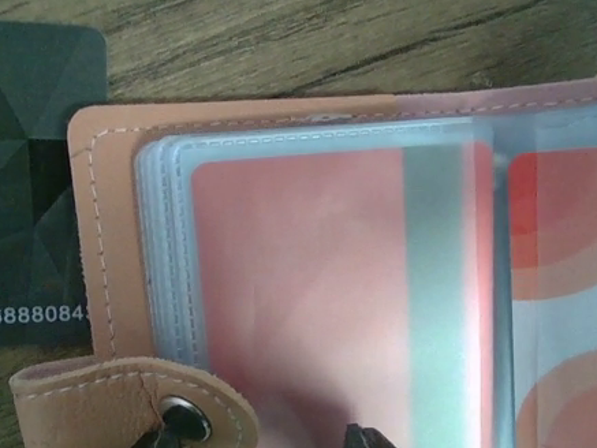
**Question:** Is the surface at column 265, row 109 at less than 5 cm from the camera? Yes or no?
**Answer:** no

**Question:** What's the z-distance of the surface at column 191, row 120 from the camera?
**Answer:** approx. 9.3 cm

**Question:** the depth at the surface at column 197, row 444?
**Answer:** approx. 8.9 cm

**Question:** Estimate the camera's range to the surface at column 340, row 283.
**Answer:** approx. 9.4 cm

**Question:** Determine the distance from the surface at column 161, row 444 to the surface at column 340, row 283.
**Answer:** approx. 4.0 cm

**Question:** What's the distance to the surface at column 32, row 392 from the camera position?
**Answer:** approx. 8.1 cm

